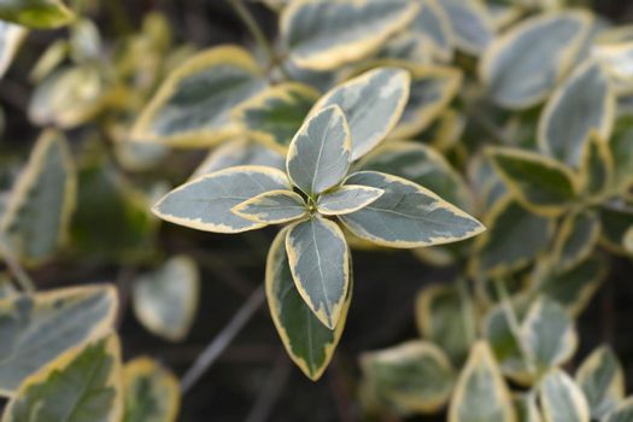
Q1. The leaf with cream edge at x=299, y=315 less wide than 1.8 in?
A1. Yep

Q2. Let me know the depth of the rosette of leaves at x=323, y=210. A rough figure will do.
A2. 11 in

